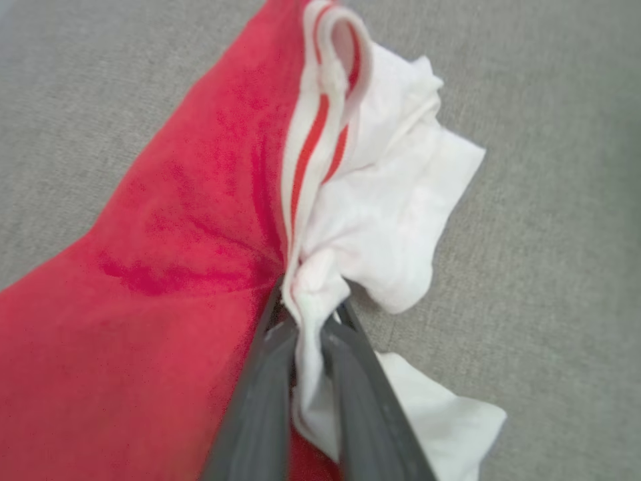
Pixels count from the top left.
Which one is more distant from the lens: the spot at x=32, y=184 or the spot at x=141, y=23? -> the spot at x=141, y=23
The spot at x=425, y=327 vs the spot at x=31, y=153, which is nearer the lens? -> the spot at x=425, y=327
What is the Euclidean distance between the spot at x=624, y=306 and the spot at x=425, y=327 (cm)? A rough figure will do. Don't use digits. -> ten centimetres
